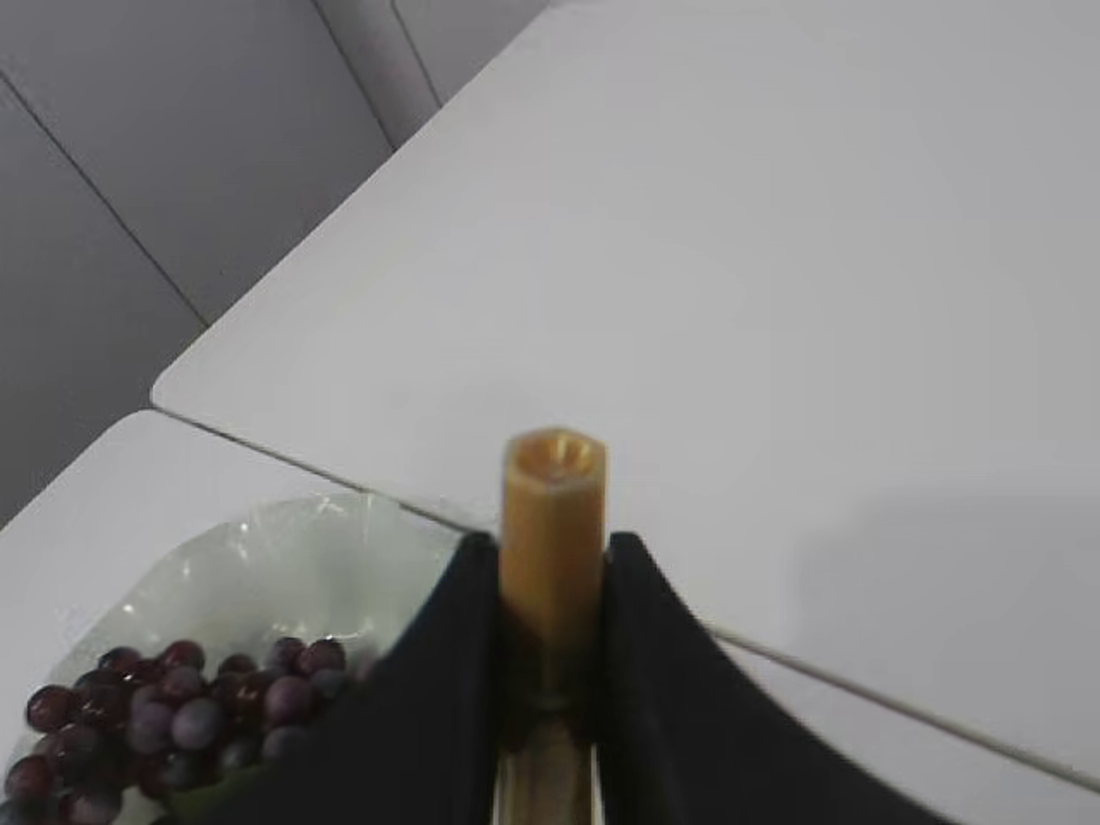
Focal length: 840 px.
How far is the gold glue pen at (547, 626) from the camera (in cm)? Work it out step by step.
Real size ~ 1.1 cm
Opposite edges: (503, 625), (599, 628)
Size in pixels = sqrt((599 - 503)**2 + (628 - 625)**2) = 96 px
Distance from the camera = focal length * real size / size in pixels = 840 * 1.1 / 96 = 9.6 cm
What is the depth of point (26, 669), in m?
0.492
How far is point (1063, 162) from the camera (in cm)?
49.6
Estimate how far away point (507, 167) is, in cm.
73.4
